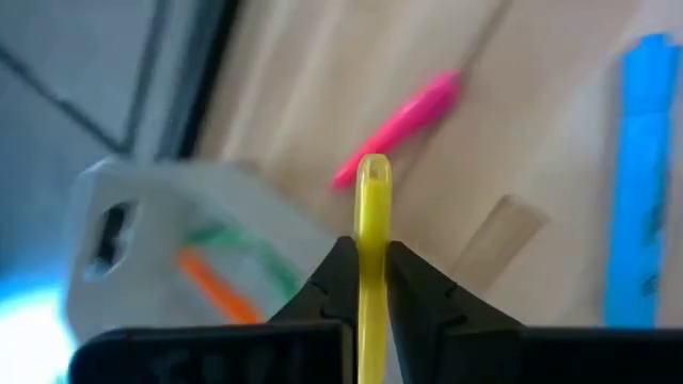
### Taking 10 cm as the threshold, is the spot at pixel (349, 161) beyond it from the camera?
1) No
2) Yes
2)

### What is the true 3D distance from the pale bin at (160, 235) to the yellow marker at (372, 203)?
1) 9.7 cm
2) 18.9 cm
2)

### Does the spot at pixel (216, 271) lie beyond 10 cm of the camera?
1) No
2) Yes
2)

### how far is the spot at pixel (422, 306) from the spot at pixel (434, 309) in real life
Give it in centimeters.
0.4 cm

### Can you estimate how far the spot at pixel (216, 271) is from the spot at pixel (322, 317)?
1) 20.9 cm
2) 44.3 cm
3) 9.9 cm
1)

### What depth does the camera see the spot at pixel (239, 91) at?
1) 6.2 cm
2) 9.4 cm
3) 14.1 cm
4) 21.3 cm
4)

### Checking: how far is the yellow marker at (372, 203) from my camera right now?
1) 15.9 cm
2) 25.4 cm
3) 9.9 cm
3)

